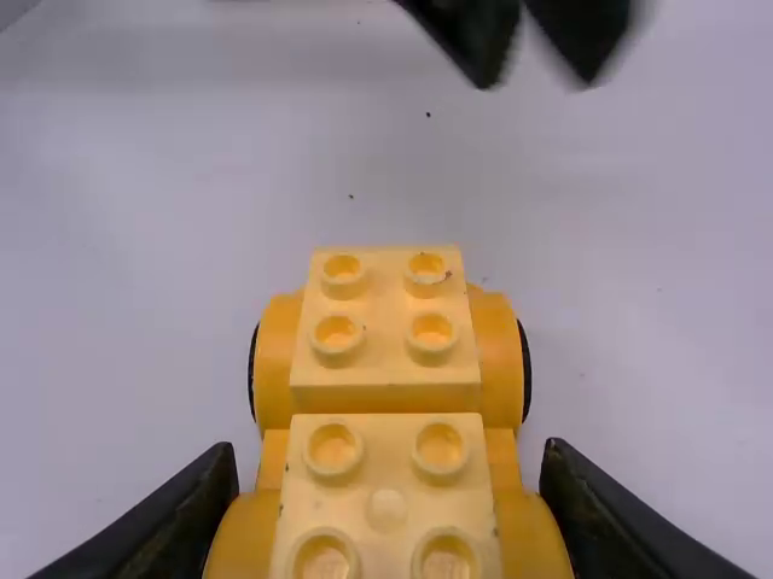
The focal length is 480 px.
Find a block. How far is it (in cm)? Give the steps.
Position in the image: (388, 499)
Endpoints: (280, 496), (492, 496)
Size in the image = 492 − 280 = 212 px
Physical size ≈ 3.1 cm
Depth = focal length × physical size / size in the image = 480 × 3.1 / 212 = 7.0 cm
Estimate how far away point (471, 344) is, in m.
0.085
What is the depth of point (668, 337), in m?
0.135
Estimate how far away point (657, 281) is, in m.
0.150
